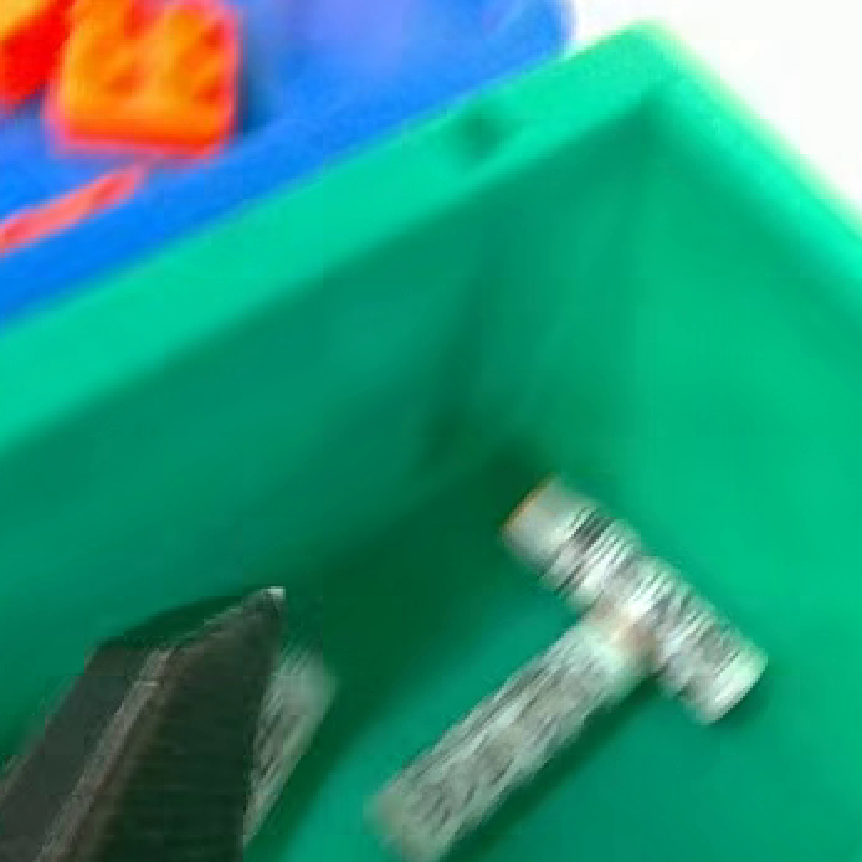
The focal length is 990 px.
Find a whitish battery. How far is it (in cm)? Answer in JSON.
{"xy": [450, 791], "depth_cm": 16.5}
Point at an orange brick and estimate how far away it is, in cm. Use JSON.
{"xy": [147, 78], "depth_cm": 19.2}
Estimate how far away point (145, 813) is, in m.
0.066
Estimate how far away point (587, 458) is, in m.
0.190
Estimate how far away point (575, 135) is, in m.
0.117
